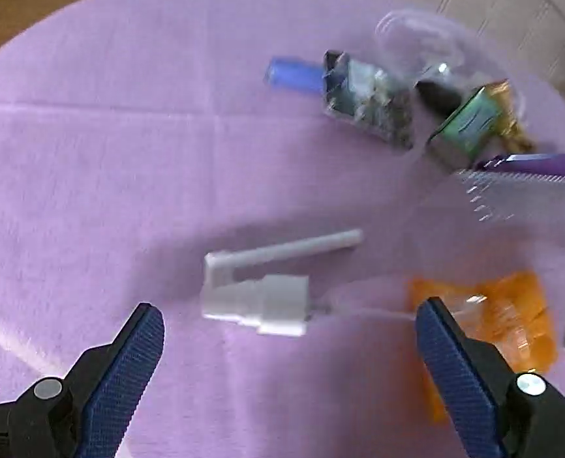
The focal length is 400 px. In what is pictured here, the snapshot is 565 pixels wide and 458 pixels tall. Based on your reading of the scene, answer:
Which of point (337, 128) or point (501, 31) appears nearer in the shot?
point (337, 128)

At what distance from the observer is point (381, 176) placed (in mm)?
210

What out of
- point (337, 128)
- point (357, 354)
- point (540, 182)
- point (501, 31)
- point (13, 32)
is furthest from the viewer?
point (13, 32)

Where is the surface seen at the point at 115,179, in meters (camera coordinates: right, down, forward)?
(-0.076, -0.022, 0.171)

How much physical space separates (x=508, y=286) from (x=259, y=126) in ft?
0.501

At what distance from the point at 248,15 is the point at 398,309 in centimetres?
22.6

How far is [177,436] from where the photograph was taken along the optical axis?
0.409ft

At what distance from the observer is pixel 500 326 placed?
15.6 cm

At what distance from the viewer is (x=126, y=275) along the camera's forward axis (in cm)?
15.0

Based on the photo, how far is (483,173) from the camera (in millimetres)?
233

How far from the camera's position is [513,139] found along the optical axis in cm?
25.7

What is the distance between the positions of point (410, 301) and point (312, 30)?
0.209 metres

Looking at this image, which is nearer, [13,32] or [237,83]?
[237,83]

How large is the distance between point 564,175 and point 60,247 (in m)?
0.283

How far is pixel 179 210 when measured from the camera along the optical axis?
6.74 inches

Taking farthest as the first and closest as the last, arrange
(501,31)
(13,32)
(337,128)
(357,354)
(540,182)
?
1. (13,32)
2. (501,31)
3. (540,182)
4. (337,128)
5. (357,354)

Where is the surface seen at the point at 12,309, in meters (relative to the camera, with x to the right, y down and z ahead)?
(-0.104, 0.033, 0.129)

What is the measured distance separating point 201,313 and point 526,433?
0.394 feet

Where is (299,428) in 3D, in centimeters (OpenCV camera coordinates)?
(0.6, 7.4, 13.6)

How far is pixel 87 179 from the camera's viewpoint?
167 millimetres

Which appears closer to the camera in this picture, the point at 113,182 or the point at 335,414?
the point at 335,414

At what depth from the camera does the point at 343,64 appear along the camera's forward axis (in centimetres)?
23.5

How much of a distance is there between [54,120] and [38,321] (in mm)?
105
